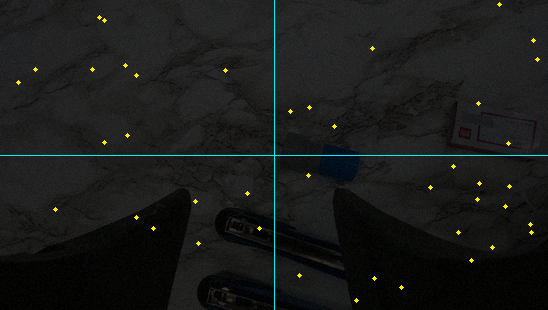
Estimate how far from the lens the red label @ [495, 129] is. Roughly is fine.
24 cm
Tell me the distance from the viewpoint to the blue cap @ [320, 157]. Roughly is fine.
24 cm
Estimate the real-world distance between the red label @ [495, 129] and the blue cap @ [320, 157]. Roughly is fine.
15 cm
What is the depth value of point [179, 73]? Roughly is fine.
30 cm
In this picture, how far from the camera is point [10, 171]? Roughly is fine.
30 cm
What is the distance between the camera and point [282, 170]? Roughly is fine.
27 cm
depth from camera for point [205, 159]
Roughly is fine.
28 cm
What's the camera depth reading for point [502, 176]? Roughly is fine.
24 cm
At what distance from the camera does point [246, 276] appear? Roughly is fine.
25 cm
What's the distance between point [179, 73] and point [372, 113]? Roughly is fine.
20 cm
